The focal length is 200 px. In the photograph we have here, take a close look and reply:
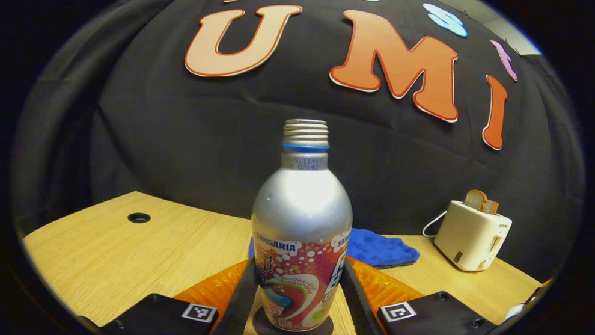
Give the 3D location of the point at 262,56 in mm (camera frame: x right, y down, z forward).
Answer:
(-73, -272, 341)

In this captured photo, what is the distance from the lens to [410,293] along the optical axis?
7.2 centimetres

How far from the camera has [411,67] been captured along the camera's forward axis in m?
0.333

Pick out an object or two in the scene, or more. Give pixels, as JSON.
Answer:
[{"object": "silver water bottle", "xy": [301, 222]}]

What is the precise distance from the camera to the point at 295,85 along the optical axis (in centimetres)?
35.0

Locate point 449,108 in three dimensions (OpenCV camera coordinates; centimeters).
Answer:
(39.3, -18.0, 35.4)

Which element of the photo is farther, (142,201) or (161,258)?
(142,201)

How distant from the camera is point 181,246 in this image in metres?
0.254

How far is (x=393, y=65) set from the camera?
0.334 m

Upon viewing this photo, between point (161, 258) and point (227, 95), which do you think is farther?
point (227, 95)

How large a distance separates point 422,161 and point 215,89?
50.9 cm

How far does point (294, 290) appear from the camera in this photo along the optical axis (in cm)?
9.7

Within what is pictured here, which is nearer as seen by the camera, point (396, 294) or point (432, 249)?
point (396, 294)

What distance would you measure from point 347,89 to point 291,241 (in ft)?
1.174

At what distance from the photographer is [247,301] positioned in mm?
89

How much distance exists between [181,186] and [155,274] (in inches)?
10.70

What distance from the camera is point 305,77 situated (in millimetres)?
347

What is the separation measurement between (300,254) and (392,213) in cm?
41.3
